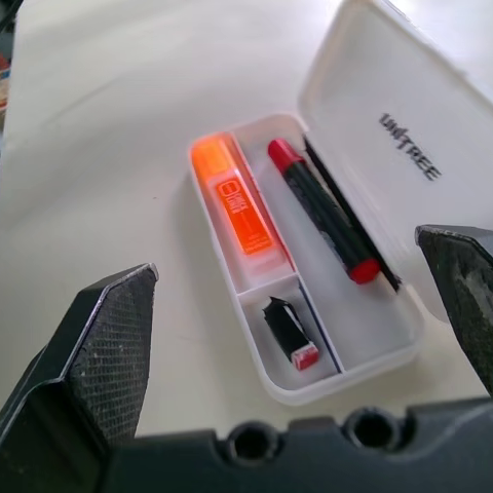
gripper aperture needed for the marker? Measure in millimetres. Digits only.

19

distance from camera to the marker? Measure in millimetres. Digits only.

237

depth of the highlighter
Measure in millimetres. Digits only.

254

